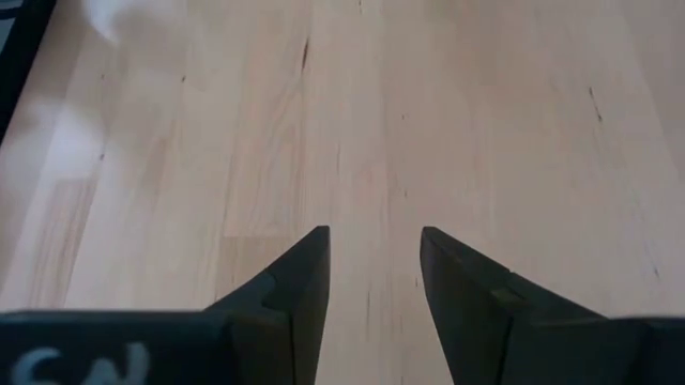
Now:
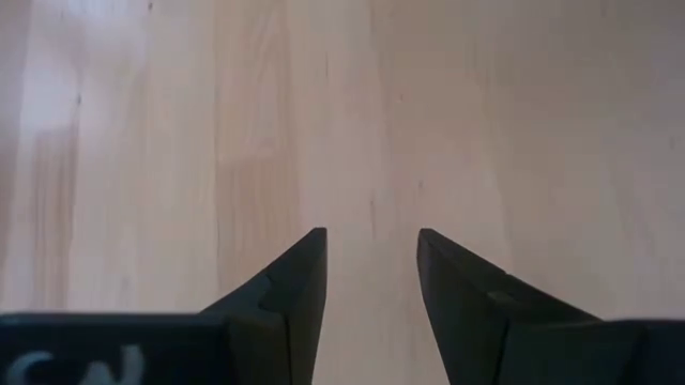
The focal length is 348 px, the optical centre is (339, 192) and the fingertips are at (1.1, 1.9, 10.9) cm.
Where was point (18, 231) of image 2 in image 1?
[17, 265]
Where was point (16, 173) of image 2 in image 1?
[27, 218]
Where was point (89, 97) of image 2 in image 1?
[112, 154]
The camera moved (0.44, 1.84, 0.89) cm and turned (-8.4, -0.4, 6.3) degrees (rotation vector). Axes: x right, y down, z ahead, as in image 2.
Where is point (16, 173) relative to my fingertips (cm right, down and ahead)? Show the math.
Same point in image 1: (27, 218)
Lens distortion: small
Corrected for the turn = (27, 218) rotated by (8.4, 0.4, -6.3) degrees = (35, 201)
Shift in y = 201 - 173 = 28 px
Pixels from centre = 201 - 192 = 9 px
Depth = (focal length · move down - pixels from centre · move ahead) / shift = (348 · 1.84 - 9 · 0.89) / 28 = (640.32 - 8.01) / 28 = 632.31 / 28 = 22.6 cm
Right of the camera ≈ -21.2 cm
Down from the camera ≈ -1.2 cm
From the fingertips = (right, down, depth) - fingertips = (-21.2, -1.2, 22.6) - (1.1, 1.9, 10.9) = (-22.3, -3.1, 11.7) cm
Between the fingers? no
